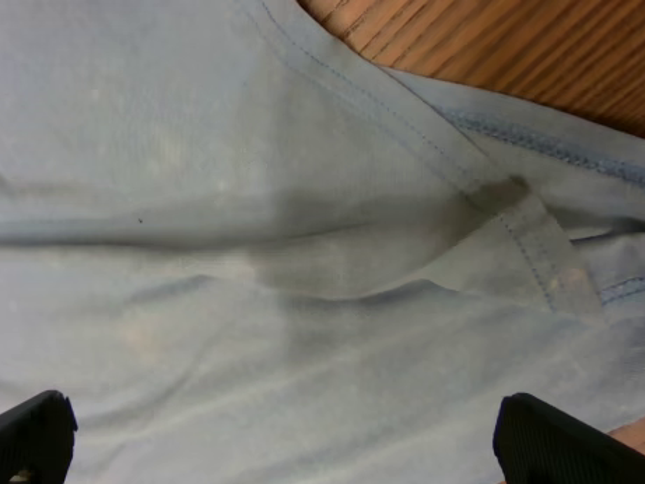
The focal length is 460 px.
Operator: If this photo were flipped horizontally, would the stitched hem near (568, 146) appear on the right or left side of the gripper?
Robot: Left.
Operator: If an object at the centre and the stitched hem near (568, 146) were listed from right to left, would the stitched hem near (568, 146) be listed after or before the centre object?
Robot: Before.
